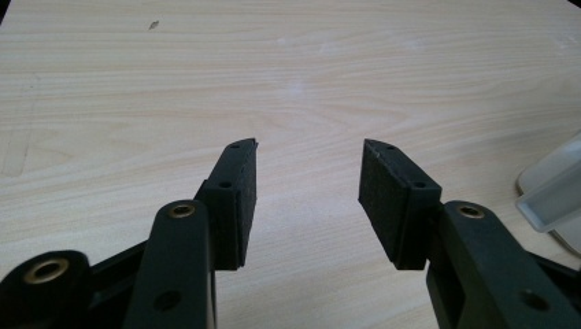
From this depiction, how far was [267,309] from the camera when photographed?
0.466ft

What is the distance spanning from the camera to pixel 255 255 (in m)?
0.156

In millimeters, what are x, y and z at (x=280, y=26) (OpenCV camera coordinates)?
(-11, -140, 301)

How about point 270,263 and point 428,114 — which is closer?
point 270,263

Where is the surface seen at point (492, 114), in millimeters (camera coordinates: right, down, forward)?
(187, -47, 274)

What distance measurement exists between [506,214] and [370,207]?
15.4 cm

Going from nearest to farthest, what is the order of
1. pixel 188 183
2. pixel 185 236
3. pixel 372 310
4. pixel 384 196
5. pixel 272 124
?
pixel 185 236 < pixel 384 196 < pixel 372 310 < pixel 188 183 < pixel 272 124

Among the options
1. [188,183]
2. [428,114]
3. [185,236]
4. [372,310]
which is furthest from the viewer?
[428,114]

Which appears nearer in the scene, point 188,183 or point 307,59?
point 188,183

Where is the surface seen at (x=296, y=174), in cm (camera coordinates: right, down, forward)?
(0.4, 0.6, 19.3)

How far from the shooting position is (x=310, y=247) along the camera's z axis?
0.164 metres

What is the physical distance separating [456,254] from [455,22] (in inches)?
16.63

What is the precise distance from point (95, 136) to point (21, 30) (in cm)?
13.3

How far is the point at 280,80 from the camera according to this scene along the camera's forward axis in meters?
0.250

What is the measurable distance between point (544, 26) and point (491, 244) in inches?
21.43

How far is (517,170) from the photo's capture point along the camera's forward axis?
0.765 feet

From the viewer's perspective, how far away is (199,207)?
0.075 metres

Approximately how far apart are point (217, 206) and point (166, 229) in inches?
0.60

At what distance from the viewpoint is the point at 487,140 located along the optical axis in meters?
0.249

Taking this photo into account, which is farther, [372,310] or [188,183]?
[188,183]

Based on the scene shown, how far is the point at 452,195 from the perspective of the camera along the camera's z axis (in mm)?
205

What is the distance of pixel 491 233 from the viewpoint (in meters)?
0.065

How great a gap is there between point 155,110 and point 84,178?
0.212ft
